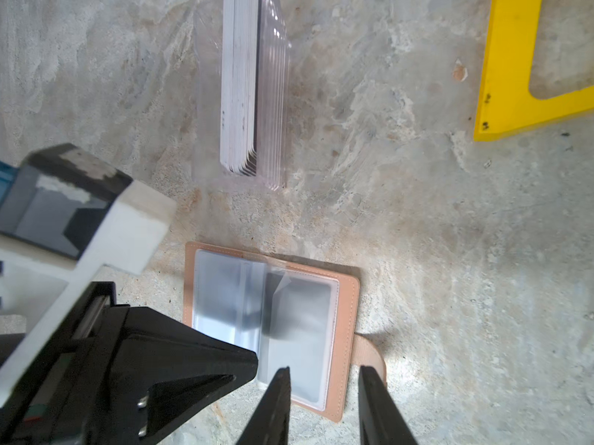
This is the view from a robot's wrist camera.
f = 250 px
Starting at the card holder at column 349, row 308 in the picture, would you move down or up to reach the credit cards?
Answer:
up
quick depth q: does the card holder at column 349, row 308 need to go farther from the cam or closer to the cam to get to the credit cards?
Answer:
closer
From the gripper, is the card holder at column 349, row 308 toward the right or left edge of the image?
Answer:
right
To bring the credit cards to the card holder at column 349, row 308, should the robot move it toward the left or the right side of the image?
Answer:
right
